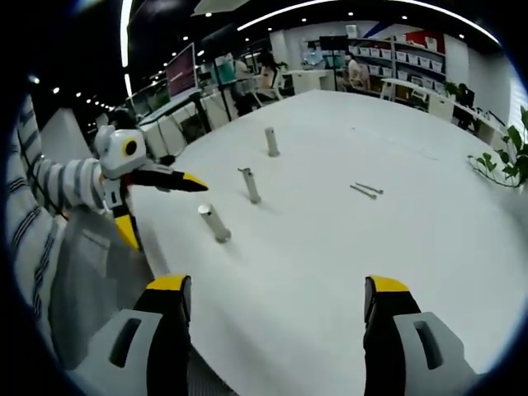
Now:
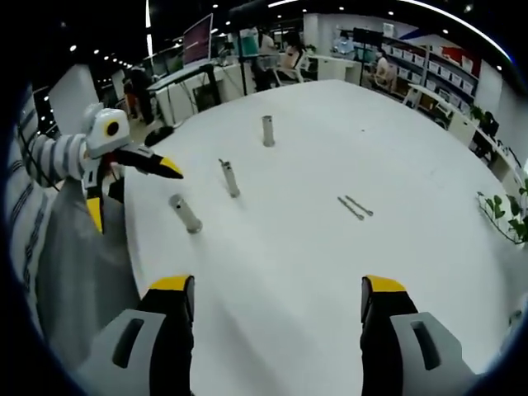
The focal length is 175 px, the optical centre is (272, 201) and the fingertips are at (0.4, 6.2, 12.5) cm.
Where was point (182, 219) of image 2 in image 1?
[211, 229]
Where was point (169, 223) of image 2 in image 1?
[195, 236]
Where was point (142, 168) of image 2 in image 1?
[163, 186]
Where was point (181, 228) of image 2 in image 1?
[210, 239]
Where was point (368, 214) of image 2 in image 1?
[379, 193]
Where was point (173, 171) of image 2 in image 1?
[197, 184]
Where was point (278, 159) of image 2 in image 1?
[285, 165]
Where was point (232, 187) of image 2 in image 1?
[253, 194]
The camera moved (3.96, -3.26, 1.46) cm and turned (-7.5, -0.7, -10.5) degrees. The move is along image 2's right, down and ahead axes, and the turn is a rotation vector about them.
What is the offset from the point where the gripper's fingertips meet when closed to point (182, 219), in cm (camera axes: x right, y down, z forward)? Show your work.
Same point in image 1: (211, 229)
Lens distortion: too large to triangulate
Depth by eye: about 21.2 cm
Right of the camera: about -12.0 cm
Down from the camera: about 2.5 cm
Offset = (right, down, depth) - fingertips = (-12.0, 2.5, 21.2) - (0.4, 6.2, 12.5) = (-12.4, -3.7, 8.7) cm
Would the fingertips close on that exact spot? no
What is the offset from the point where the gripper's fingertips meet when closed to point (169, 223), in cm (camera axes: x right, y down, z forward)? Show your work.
Same point in image 1: (195, 236)
Lens distortion: too large to triangulate
Depth by eye: about 24.7 cm
Right of the camera: about -16.6 cm
Down from the camera: about 3.6 cm
Offset = (right, down, depth) - fingertips = (-16.6, 3.6, 24.7) - (0.4, 6.2, 12.5) = (-17.0, -2.6, 12.2) cm
Would the fingertips close on that exact spot? no
